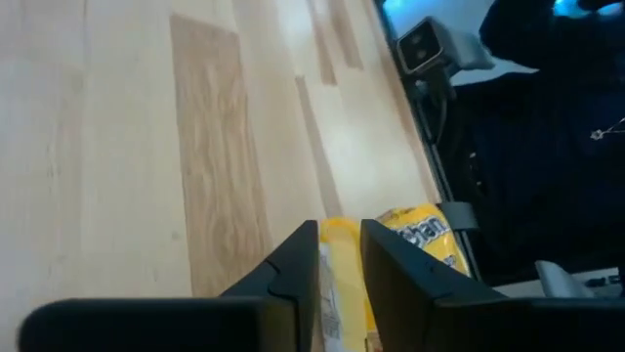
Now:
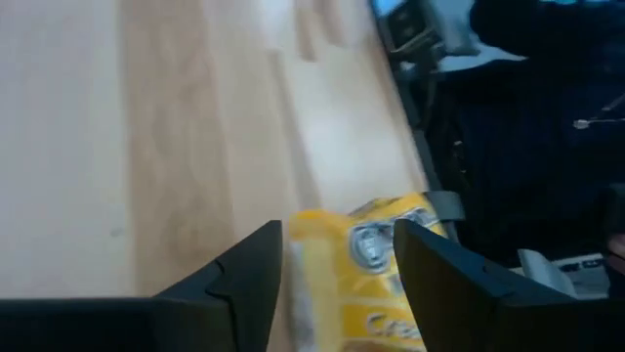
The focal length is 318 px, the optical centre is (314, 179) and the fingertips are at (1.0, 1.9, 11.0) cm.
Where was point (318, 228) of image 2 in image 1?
[343, 234]
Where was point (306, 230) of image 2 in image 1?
[330, 235]
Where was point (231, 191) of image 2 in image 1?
[266, 201]
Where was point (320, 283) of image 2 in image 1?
[346, 280]
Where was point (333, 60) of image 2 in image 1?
[351, 83]
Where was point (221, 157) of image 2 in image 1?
[257, 173]
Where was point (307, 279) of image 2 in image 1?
[334, 277]
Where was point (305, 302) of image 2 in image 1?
[332, 298]
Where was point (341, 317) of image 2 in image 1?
[364, 311]
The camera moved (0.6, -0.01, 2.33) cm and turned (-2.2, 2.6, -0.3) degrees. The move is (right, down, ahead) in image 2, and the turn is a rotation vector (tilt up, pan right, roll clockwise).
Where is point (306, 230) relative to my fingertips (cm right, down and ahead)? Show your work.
Match in image 1: (330, 235)
Lens distortion: small, but the point shifts too little to triangulate reliably
Depth by eye ≈ 14.0 cm
Right of the camera = (x − centre x) × depth ÷ focal length = (306 − 314) × 14.0 ÷ 318 = -0.4 cm
Down from the camera = (y − centre y) × depth ÷ focal length = (230 − 179) × 14.0 ÷ 318 = 2.2 cm
From the fingertips = (right, down, depth) − fingertips = (-0.4, 2.2, 14.0) − (1.0, 1.9, 11.0) = (-1.4, 0.3, 3.0) cm
Would the fingertips close on that exact spot? no
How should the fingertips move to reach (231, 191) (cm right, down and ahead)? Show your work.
Match in image 1: (266, 201)
Lens distortion: small
With the camera's turn undone = (266, 201) rotated by (2.2, -2.6, 0.3) degrees = (251, 189)
Parallax in x = 251 − 231 = 20 px
Pixels from centre = 251 − 314 = -63 px
Depth = (focal length × move right − pixels from centre × move ahead) ÷ parallax = (318 × 0.6 − (-63) × 2.33) ÷ 20 = (190.8 − (-146.79)) ÷ 20 = 337.59 ÷ 20 = 16.9 cm
Right of the camera = (x − centre x) × depth ÷ focal length = (231 − 314) × 16.9 ÷ 318 = -4.4 cm
Down from the camera = (y − centre y) × depth ÷ focal length = (191 − 179) × 16.9 ÷ 318 = 0.6 cm
From the fingertips = (right, down, depth) − fingertips = (-4.4, 0.6, 16.9) − (1.0, 1.9, 11.0) = (-5.4, -1.3, 5.9) cm
Would the fingertips close on that exact spot? no
